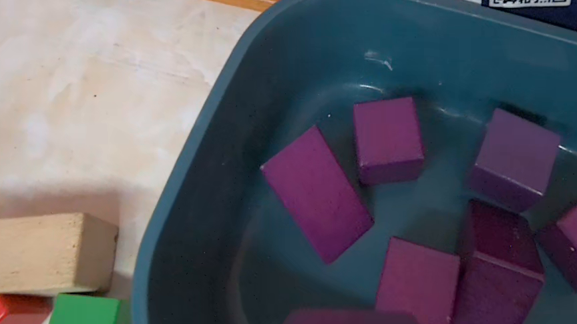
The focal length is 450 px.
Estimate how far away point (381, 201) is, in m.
0.219
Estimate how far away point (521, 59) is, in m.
0.191
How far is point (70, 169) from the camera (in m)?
0.232
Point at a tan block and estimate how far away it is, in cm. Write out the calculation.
Location: (51, 253)
Edge pixels: (21, 217), (26, 293)
Span in the image = √((26 - 21)² + (293 - 217)²) = 76 px
Actual span ≈ 3.0 cm
Depth = focal length · actual span / span in the image = 450 · 3.0 / 76 = 17.8 cm
